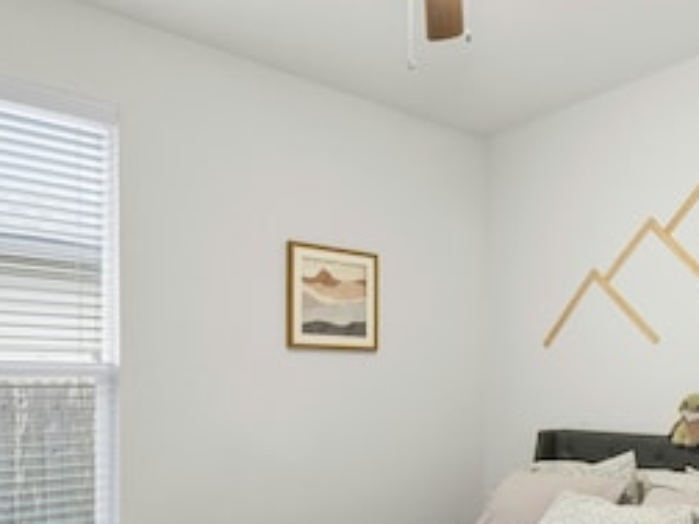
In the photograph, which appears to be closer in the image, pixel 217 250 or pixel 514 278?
pixel 217 250

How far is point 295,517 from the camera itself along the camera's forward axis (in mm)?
3409

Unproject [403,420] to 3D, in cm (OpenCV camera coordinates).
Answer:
(31, 86, 384)

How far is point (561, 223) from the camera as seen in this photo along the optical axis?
12.6 feet

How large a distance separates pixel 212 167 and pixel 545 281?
1.78m

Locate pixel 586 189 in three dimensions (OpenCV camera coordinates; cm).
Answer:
(125, -37, 372)

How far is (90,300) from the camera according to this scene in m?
3.14

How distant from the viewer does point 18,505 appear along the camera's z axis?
9.47 ft

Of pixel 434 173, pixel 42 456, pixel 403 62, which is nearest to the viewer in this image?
pixel 42 456

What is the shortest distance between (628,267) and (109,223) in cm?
232

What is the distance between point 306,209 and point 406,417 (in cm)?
120

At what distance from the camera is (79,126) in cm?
320

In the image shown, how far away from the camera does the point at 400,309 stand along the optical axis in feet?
12.8

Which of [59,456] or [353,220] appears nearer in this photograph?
[59,456]

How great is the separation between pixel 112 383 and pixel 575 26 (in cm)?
240

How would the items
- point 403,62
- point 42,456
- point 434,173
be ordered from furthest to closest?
point 434,173
point 403,62
point 42,456

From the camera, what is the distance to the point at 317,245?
3657 millimetres

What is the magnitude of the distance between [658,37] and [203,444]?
2637 mm

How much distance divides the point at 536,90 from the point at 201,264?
185 cm

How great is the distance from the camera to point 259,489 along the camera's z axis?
3336 millimetres

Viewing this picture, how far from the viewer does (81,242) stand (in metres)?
3.15

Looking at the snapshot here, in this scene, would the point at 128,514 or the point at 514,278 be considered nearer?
the point at 128,514

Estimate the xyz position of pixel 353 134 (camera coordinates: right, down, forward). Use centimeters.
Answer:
(6, -62, 387)
